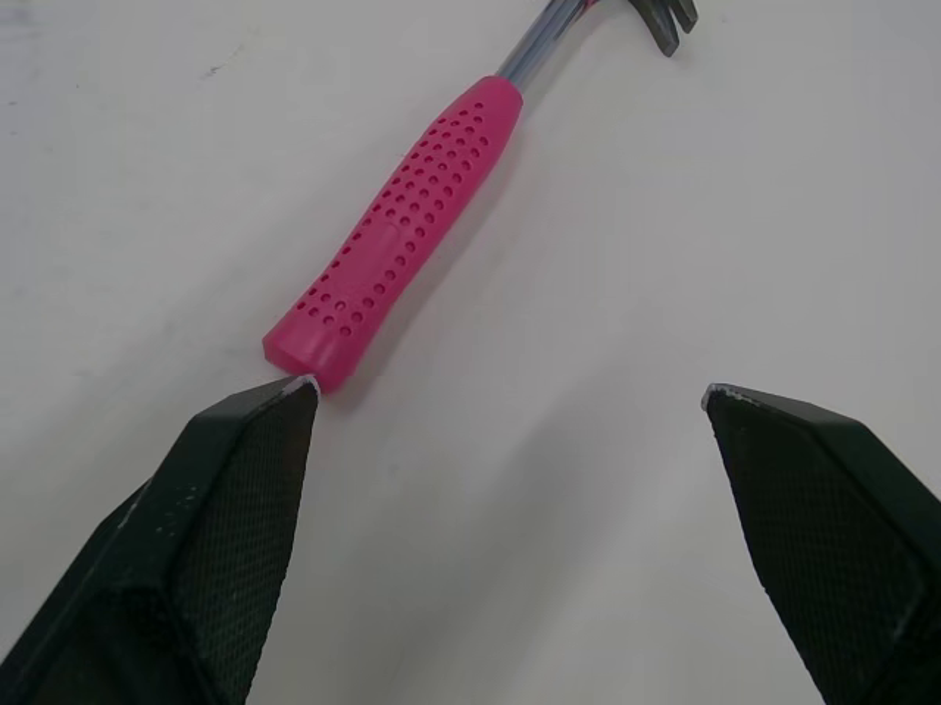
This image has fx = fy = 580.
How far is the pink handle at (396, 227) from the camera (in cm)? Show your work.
True size ~ 1.9 cm
Opposite edges: (369, 206), (429, 253)
Apparent size = sqrt((429 - 369)**2 + (253 - 206)**2) = 76 px
Distance = focal length * true size / apparent size = 580 * 1.9 / 76 = 14.5 cm
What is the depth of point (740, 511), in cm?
9.1
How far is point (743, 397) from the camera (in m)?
0.09
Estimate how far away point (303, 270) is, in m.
0.15
